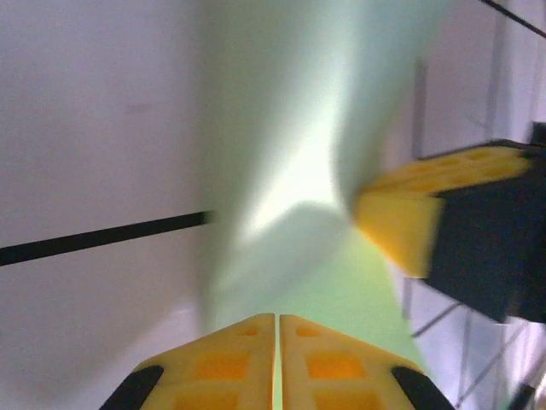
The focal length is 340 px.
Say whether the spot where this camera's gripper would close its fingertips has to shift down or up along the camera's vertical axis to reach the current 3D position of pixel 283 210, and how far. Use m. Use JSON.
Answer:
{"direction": "up", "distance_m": 0.033}

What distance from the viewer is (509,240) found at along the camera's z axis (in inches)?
4.59

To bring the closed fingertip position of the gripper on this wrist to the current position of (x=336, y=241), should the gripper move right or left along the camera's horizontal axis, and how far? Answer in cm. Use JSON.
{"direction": "right", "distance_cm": 2.6}

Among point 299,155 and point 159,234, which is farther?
point 299,155

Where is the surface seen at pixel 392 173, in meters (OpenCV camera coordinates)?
(0.057, -0.016, 0.159)

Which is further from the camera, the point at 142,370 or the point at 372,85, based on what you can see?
the point at 372,85

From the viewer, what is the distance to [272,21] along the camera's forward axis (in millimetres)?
107

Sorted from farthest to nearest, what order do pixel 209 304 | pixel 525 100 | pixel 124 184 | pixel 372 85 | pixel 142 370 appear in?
pixel 525 100 > pixel 372 85 > pixel 209 304 > pixel 124 184 > pixel 142 370

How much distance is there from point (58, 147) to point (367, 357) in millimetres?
80

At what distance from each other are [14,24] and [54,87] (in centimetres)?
1.3

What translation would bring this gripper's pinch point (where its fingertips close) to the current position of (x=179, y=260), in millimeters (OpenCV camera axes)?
(-28, -18, 5)

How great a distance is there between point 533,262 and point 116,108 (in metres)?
0.145

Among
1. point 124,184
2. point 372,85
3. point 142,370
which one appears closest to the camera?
point 142,370

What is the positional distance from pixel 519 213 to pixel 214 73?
109 mm

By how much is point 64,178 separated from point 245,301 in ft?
0.223

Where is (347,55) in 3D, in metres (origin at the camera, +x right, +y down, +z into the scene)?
(0.030, -0.059, 0.131)

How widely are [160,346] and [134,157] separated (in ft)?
0.181

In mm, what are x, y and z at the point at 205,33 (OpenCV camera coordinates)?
(-18, -48, 93)

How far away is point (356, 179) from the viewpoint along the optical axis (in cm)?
14.7

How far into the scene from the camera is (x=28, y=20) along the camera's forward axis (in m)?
0.069

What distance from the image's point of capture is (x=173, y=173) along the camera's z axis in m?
0.094

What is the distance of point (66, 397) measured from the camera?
0.277ft

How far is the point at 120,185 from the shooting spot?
0.279 ft

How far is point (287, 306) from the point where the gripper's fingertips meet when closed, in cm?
3.7

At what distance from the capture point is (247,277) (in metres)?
0.116

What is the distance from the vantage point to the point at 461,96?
20.0 centimetres

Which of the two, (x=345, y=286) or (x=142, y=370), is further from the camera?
(x=345, y=286)
